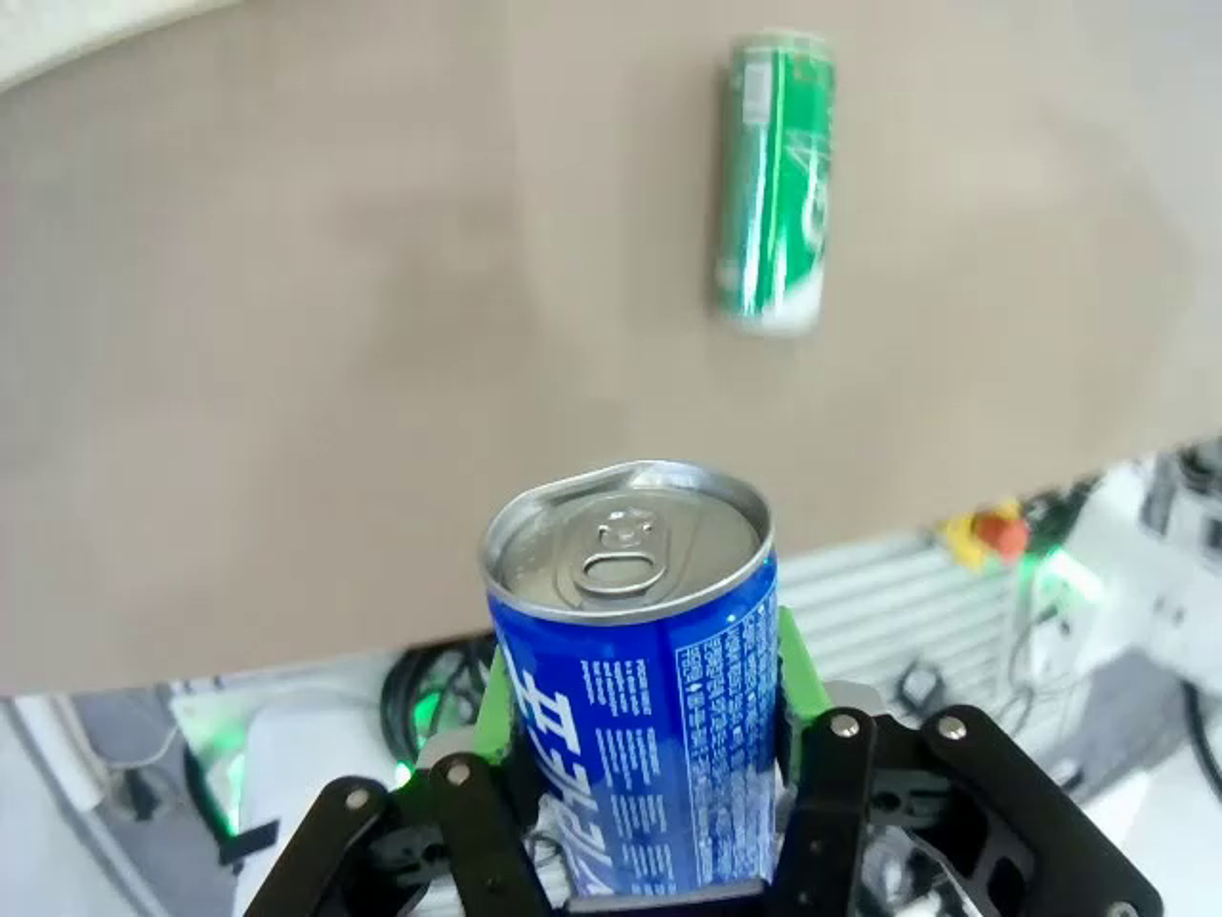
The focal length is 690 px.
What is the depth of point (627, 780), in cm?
10.8
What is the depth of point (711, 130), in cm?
32.1
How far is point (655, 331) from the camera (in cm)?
34.8
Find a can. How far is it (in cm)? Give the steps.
Position in the image: (631, 574)
Edges: (514, 693), (775, 663)
Size in pixels = sqrt((775 - 514)^2 + (693 - 663)^2) = 263 px
Real size: about 4.5 cm
Distance = focal length * real size / size in pixels = 690 * 4.5 / 263 = 11.8 cm
